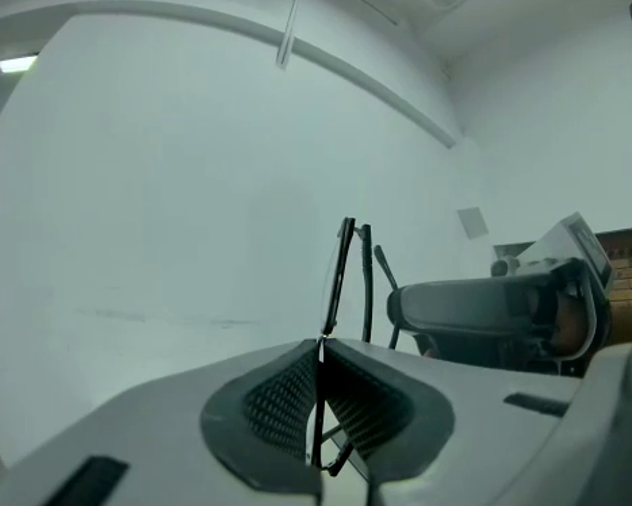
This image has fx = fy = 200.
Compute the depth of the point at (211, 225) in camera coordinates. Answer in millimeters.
About 518 mm
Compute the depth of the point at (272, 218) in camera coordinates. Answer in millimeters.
About 600 mm
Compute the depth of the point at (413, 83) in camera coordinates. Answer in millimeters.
About 988 mm
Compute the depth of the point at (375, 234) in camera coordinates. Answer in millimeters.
About 789 mm
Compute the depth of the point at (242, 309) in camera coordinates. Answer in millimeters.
About 545 mm
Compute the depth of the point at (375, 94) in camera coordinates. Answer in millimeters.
About 879 mm
